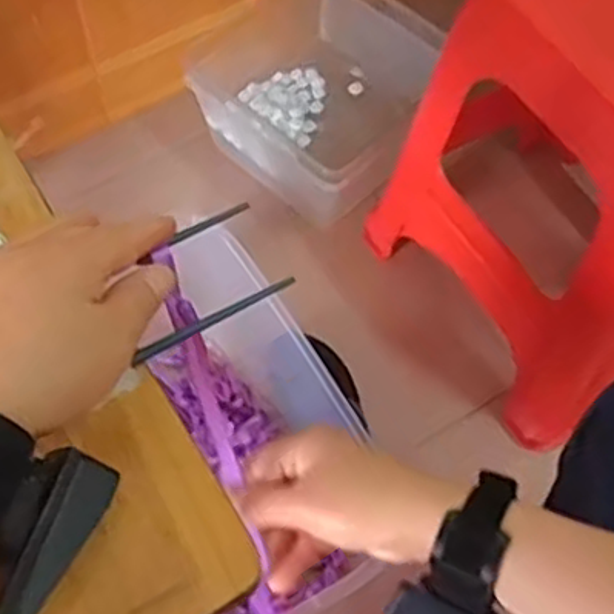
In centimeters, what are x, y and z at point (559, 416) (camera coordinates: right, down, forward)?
(30.2, 13.2, 107.5)

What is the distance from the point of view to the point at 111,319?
35.0 centimetres

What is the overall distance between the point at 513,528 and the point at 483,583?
0.04m

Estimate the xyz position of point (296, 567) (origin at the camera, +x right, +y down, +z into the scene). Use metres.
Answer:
(-0.007, 0.156, 0.524)

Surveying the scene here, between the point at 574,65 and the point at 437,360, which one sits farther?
the point at 437,360

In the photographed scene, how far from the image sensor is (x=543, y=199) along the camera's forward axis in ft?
4.51

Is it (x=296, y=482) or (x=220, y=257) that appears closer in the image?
(x=296, y=482)

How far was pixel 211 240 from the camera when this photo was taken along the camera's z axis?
0.98 metres

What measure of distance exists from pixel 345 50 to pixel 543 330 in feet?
2.05

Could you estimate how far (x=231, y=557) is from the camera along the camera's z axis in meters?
0.36

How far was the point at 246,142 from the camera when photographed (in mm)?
1310

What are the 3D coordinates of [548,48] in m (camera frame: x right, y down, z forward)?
(0.229, -0.245, 0.865)

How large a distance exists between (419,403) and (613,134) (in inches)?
19.10

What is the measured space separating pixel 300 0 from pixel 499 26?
1.822 feet

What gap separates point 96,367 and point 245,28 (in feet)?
3.62

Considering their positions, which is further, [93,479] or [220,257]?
[220,257]

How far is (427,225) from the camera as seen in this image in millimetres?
1168

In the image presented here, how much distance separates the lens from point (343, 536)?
1.602ft

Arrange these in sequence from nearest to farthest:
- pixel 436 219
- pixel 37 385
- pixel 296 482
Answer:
1. pixel 37 385
2. pixel 296 482
3. pixel 436 219

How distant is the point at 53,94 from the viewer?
119.8 cm

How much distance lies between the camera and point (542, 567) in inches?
18.53

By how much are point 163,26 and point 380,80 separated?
357mm

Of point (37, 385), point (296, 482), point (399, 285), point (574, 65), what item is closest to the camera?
point (37, 385)
